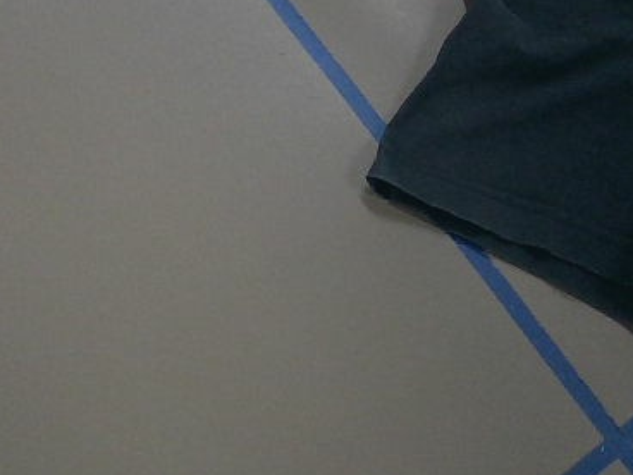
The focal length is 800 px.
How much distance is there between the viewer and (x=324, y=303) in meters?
0.39

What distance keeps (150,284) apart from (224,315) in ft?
0.13

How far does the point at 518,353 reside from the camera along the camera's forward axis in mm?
393

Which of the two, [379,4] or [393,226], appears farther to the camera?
[379,4]

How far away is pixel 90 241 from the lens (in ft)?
1.27

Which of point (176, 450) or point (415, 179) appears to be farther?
point (415, 179)

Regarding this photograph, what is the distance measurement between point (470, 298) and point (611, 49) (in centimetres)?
16.9

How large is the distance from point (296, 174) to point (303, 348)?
0.09m

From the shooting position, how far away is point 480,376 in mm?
388

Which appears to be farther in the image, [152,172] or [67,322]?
[152,172]

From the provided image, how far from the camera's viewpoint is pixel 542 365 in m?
0.39

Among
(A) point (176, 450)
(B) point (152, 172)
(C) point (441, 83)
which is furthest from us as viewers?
(C) point (441, 83)

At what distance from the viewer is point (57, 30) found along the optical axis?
0.42m

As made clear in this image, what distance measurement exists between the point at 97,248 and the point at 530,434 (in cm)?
22.5

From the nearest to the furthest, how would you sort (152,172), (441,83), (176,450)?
(176,450)
(152,172)
(441,83)

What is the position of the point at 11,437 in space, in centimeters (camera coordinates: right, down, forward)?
(-13.7, 9.0, 35.6)

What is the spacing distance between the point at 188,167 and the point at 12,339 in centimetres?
11.8

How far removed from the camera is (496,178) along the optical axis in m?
0.42

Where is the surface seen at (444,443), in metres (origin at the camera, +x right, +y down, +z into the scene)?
(0.059, 0.096, 0.376)

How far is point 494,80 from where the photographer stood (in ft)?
1.42

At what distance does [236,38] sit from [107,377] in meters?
0.19

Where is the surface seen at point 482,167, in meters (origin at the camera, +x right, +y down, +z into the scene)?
(0.086, -0.036, 0.418)

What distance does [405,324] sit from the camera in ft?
1.28
